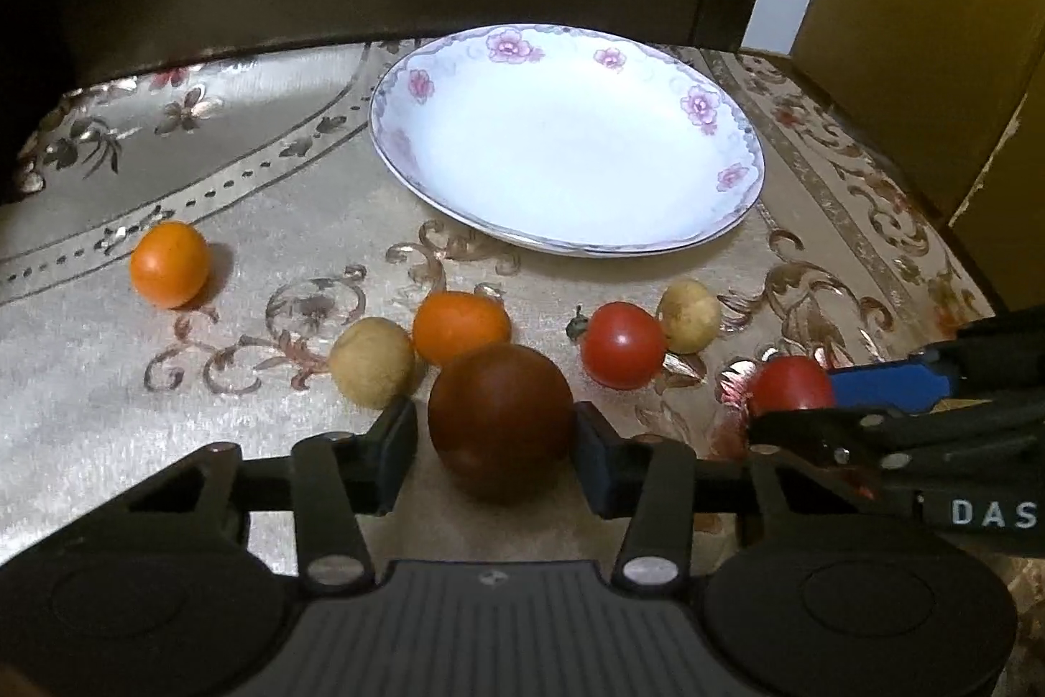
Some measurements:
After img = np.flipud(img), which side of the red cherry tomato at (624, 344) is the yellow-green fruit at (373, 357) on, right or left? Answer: Left
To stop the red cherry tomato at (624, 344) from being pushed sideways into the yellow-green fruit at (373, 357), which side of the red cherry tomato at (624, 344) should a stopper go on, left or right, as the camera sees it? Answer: Left
